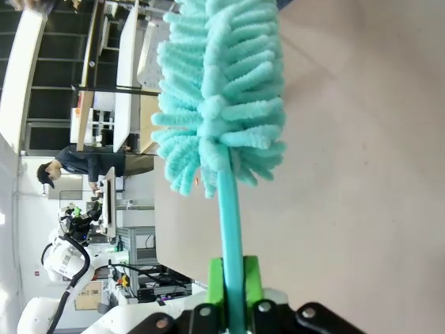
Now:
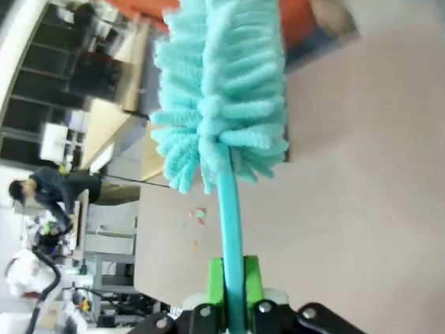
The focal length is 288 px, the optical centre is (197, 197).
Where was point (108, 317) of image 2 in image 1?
[147, 291]
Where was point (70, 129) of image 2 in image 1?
[95, 110]
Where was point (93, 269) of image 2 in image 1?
[128, 244]
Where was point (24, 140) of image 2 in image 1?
[51, 127]
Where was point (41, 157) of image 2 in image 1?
[70, 141]
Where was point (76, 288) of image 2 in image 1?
[113, 265]
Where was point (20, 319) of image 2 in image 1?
[49, 303]
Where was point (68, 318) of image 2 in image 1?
[110, 296]
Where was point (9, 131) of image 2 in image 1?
[35, 121]
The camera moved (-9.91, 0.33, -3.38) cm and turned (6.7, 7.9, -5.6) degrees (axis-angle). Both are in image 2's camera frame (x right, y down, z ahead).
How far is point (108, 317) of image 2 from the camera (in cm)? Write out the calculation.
Match in image 1: (147, 291)
Lens distortion: too large to triangulate
Depth by eye ≈ 252.6 cm
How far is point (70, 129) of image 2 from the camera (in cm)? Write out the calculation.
Match in image 1: (95, 110)
Lens distortion: too large to triangulate
Depth by eye ≈ 571.2 cm
